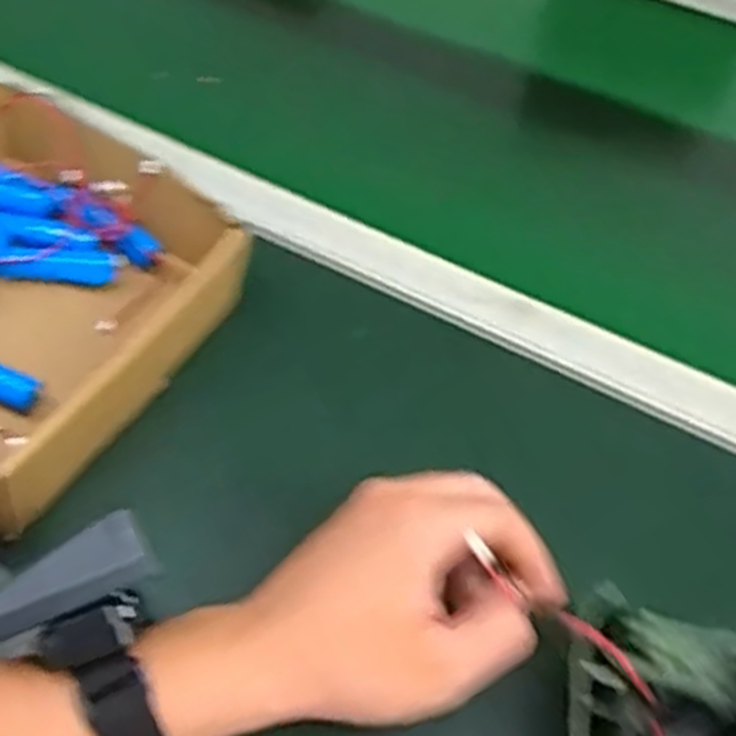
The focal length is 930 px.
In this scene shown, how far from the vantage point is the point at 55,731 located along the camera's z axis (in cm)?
35.2

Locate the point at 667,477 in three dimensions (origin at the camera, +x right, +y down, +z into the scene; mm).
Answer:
(163, 56, 591)

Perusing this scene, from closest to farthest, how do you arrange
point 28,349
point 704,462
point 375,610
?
point 375,610, point 28,349, point 704,462

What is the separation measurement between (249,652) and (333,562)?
1.91 inches

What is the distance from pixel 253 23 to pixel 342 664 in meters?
0.737

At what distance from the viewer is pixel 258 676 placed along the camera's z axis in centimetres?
38.2

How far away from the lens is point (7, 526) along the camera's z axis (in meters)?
0.429

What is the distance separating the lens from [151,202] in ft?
1.783

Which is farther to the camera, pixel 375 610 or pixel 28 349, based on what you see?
pixel 28 349

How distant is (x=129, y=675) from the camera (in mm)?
365

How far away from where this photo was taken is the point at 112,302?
0.528 metres

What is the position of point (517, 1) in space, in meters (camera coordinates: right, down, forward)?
(0.152, -0.378, 0.955)

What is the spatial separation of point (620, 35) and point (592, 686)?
674mm

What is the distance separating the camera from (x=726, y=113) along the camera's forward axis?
35.76 inches

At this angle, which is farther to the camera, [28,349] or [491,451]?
[491,451]

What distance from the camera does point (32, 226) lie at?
533mm

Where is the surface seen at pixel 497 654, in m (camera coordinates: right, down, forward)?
(0.046, 0.108, 0.407)

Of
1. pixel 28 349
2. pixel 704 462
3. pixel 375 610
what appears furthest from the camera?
pixel 704 462

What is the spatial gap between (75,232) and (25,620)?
259mm

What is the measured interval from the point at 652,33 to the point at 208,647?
749 mm

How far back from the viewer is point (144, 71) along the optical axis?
1032mm

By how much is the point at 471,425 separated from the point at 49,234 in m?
0.287
